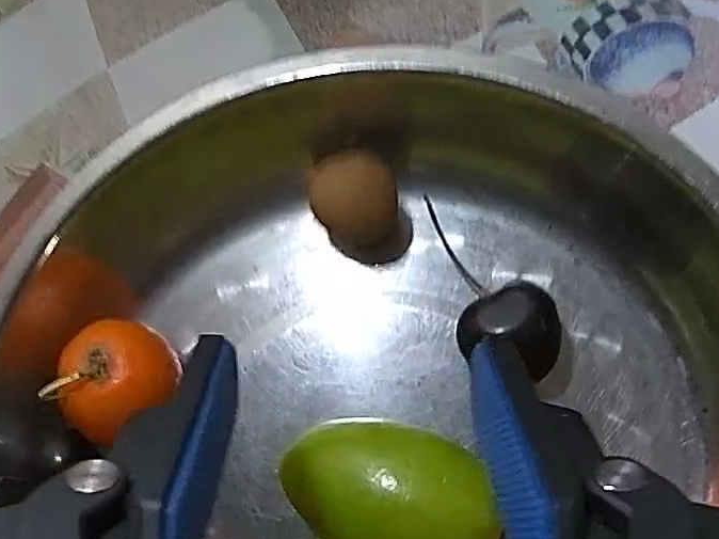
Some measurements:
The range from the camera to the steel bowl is 15.7 centimeters.
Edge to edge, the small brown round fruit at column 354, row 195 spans 2.4 centimeters.
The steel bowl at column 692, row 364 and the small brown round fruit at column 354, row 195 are 10.6 centimeters apart.
